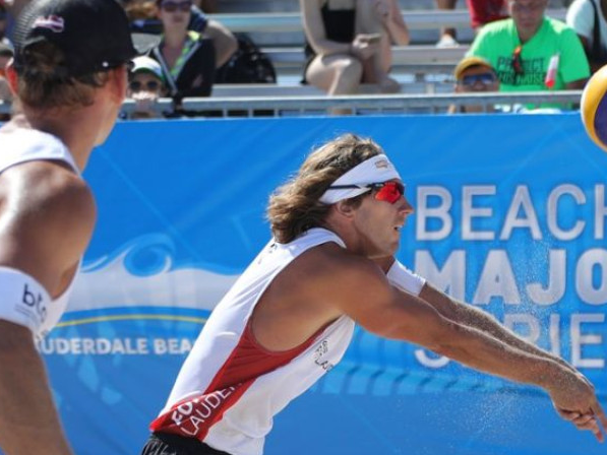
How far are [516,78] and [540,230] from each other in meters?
2.49

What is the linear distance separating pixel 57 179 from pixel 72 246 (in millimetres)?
123

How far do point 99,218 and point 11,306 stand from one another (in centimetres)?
931

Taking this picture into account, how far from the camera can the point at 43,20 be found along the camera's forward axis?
4513 mm

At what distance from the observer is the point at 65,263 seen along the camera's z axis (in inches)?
167

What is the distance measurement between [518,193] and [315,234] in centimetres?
466

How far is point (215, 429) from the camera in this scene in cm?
762

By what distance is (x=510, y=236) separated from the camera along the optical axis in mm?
12513

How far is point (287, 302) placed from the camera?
7687 mm

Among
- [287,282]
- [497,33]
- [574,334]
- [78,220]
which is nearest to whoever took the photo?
[78,220]

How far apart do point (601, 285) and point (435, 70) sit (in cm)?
540

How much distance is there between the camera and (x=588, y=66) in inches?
573

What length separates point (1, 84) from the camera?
13.9 m

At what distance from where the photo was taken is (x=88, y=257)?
13291 millimetres

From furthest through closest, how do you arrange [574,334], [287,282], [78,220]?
[574,334], [287,282], [78,220]

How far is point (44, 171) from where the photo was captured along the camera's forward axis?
4.28 m

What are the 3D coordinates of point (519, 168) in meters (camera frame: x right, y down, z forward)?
(1.04, -0.29, 12.59)

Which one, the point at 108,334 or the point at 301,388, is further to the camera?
the point at 108,334

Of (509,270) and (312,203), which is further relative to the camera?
(509,270)

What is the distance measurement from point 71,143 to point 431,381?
8.13 metres

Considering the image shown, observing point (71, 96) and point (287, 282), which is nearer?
point (71, 96)

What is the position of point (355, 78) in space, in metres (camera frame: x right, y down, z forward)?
(0.31, -0.89, 15.47)

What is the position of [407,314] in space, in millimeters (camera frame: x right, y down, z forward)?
(303, 254, 7599)
